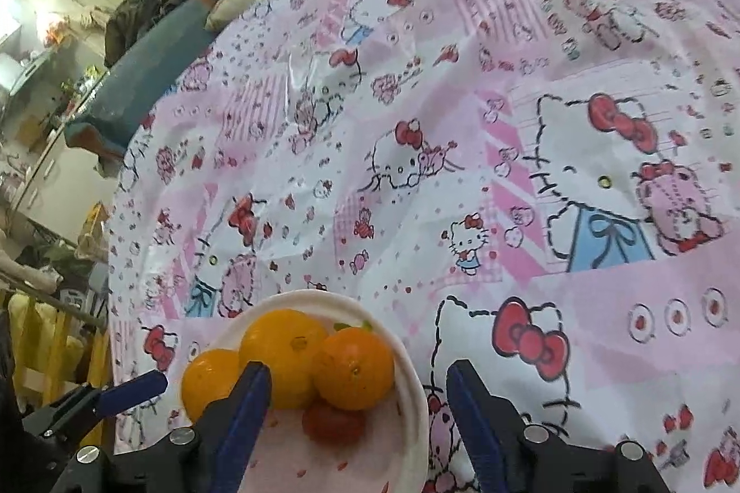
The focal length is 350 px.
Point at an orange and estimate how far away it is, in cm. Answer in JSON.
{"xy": [283, 340], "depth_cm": 19.3}
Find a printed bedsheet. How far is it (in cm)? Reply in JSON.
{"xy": [565, 134], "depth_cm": 18.6}
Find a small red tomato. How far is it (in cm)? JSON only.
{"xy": [330, 426], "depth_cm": 18.4}
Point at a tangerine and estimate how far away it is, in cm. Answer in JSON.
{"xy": [211, 376], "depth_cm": 20.8}
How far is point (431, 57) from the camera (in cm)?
26.0
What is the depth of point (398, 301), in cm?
20.9
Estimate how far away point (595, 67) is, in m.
0.18
